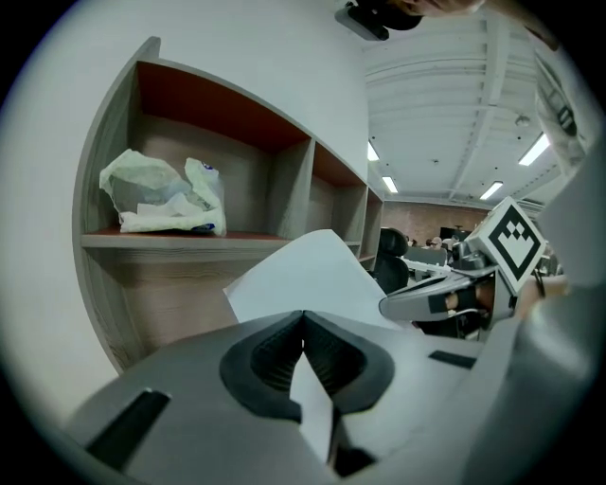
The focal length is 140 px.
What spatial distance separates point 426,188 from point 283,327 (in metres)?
5.267

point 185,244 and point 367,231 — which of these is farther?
point 367,231

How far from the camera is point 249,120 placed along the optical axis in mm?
195

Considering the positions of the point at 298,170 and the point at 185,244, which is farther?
the point at 298,170

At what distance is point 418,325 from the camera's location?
0.135 m

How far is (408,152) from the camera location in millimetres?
2166

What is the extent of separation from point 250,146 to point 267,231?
205 mm

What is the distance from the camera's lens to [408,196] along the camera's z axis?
416.8 cm

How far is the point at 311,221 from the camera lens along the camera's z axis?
47.8cm

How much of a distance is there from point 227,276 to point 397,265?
0.739m

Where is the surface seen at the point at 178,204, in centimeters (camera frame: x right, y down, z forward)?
(-13.7, -4.1, 12.6)

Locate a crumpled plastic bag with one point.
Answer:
(167, 195)

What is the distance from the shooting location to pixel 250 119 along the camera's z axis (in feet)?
0.629

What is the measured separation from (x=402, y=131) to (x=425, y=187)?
263.1 cm

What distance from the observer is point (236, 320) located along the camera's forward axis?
0.322 m

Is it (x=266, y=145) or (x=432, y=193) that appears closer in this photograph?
(x=266, y=145)

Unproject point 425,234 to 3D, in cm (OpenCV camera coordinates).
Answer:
(409.3, -23.7, 391.4)

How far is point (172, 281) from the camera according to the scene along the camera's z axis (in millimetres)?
212
